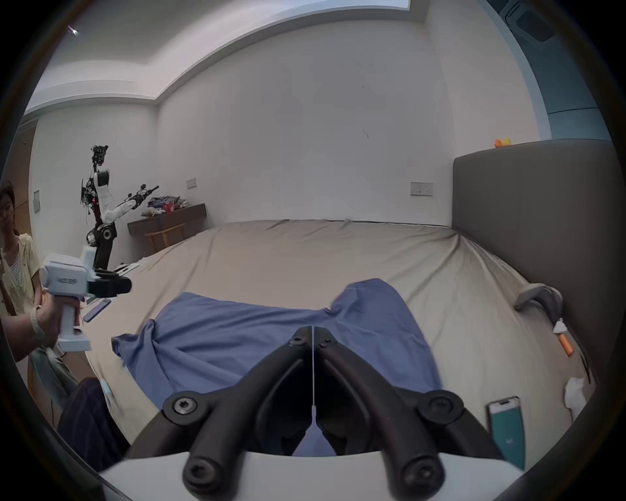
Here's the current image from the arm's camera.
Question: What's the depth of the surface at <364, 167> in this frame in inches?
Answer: Approximately 46.6 inches

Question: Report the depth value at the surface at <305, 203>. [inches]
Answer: Approximately 54.9 inches

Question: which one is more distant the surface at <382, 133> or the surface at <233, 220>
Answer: The surface at <233, 220>

